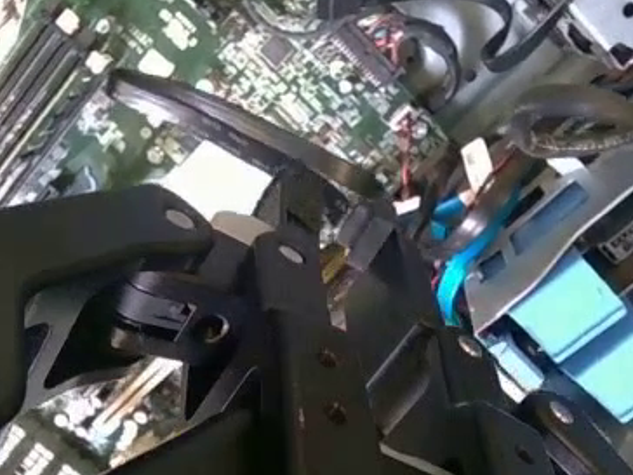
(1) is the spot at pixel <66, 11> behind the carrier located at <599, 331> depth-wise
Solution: yep
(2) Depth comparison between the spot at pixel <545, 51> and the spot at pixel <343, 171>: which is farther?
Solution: spot at pixel <545, 51>
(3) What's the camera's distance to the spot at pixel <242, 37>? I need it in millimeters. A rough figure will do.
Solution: 317
